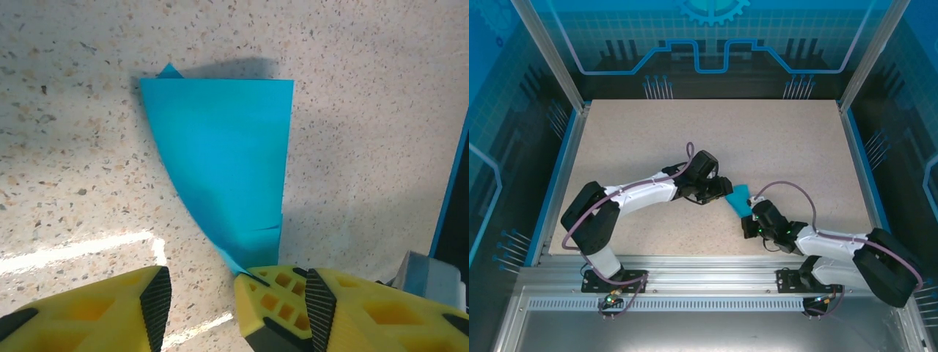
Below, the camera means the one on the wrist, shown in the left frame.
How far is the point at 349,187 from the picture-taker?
0.288m

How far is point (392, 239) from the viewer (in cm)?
39.2

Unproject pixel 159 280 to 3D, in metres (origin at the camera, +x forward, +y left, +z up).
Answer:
(0.082, 0.022, -0.030)

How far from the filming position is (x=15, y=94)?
0.377 feet

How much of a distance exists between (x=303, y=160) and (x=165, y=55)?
0.449 ft

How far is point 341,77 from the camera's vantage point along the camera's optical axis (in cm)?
23.9

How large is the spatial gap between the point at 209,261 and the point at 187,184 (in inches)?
2.47

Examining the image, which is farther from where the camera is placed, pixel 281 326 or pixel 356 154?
pixel 356 154

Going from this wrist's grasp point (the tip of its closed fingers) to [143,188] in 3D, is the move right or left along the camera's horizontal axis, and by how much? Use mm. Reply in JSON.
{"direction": "left", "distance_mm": 52}

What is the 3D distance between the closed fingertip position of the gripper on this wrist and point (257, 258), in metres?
0.127

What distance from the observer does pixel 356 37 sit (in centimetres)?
23.8

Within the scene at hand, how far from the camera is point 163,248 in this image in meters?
0.174

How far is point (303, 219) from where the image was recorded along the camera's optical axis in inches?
9.98

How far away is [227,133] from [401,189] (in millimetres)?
297

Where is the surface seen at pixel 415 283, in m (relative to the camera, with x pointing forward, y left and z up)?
(0.135, -0.087, -0.051)

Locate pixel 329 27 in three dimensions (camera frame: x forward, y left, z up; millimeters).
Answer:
(215, -72, 112)

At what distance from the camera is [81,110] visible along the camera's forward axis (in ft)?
0.428

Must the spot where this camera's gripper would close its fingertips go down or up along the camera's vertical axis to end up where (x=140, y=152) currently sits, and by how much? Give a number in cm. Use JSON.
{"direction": "up", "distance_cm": 4.6}

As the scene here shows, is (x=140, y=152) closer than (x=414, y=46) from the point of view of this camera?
Yes

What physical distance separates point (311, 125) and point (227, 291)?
14.6 cm

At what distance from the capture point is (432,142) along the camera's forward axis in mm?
395

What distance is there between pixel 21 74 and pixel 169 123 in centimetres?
6.6

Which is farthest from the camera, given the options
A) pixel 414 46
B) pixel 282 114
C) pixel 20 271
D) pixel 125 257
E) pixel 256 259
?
pixel 414 46

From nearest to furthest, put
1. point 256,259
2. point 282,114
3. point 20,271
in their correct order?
point 20,271, point 282,114, point 256,259

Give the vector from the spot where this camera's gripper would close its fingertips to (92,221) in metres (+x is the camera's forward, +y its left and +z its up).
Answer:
(0.052, 0.074, 0.011)

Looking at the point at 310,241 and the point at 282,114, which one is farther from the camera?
the point at 310,241

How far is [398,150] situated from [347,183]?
10.5 cm
